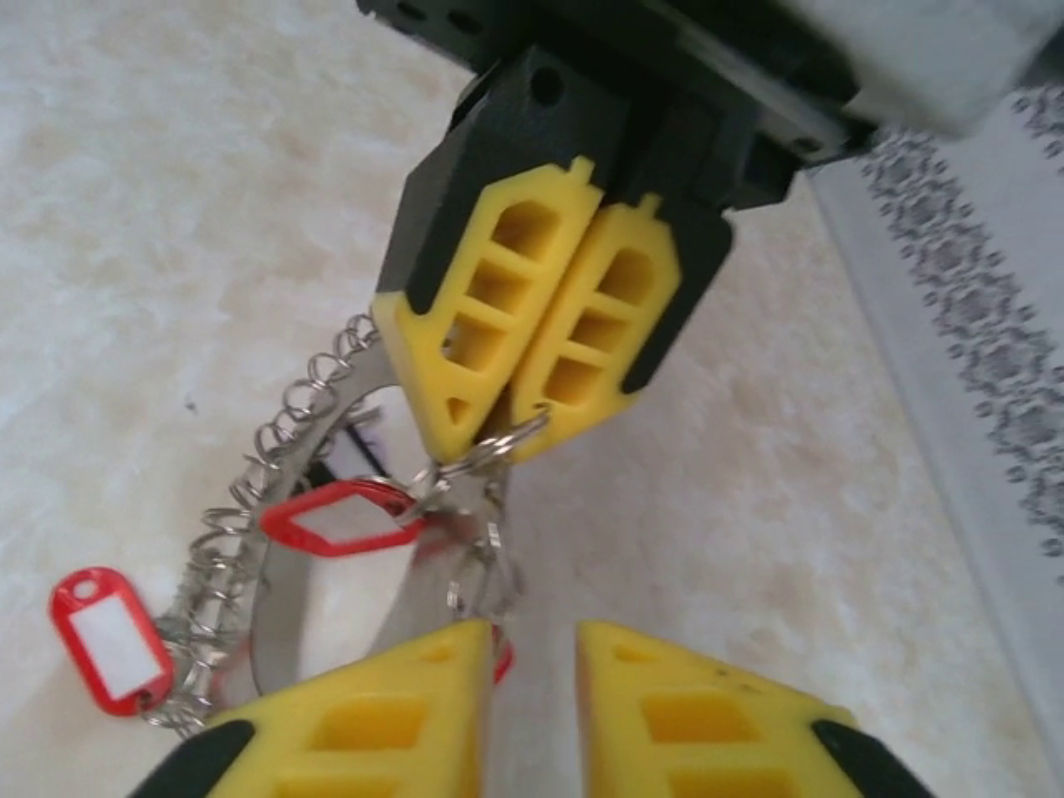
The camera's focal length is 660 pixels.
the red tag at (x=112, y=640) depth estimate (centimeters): 20.0
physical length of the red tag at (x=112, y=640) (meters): 0.048
